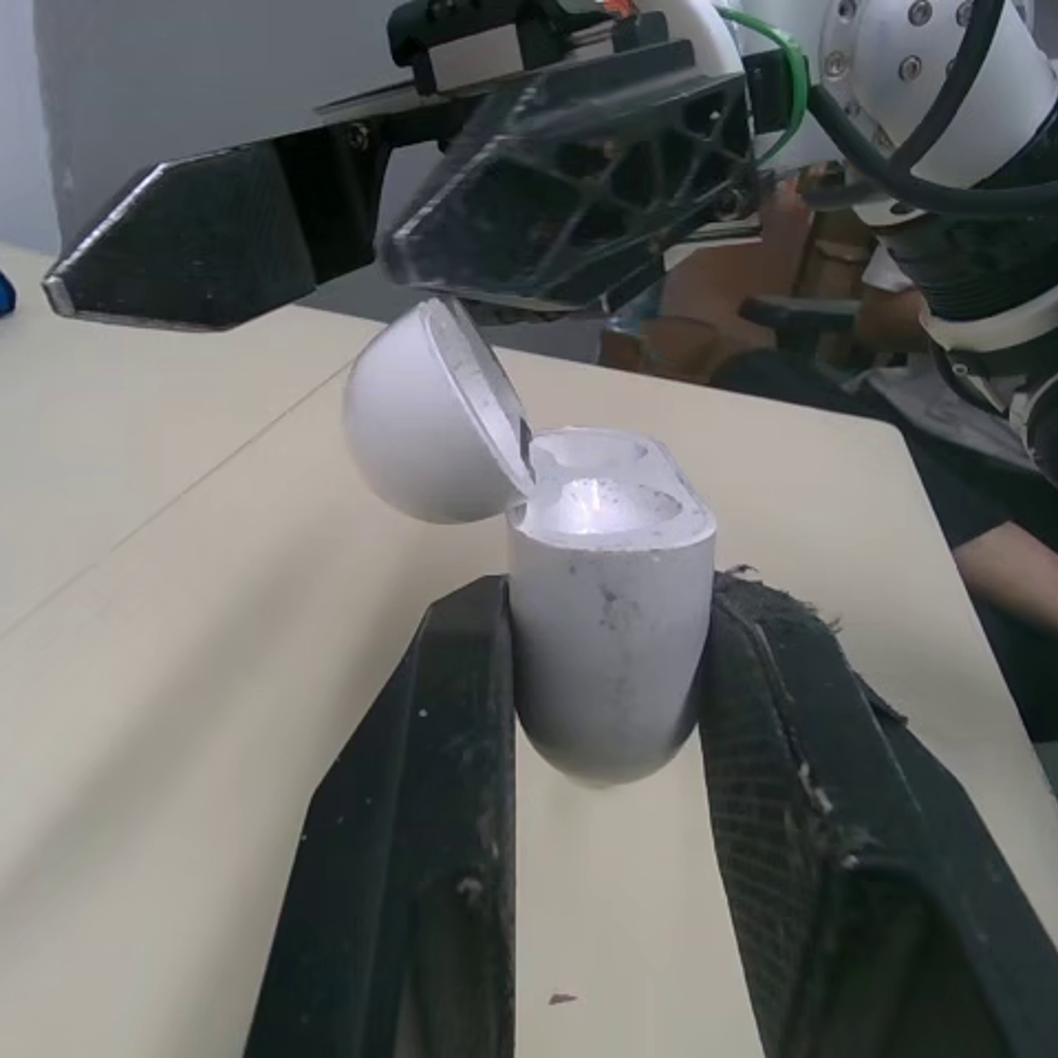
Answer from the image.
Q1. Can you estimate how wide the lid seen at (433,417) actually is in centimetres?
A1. 1.7

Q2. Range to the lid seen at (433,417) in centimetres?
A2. 8.5

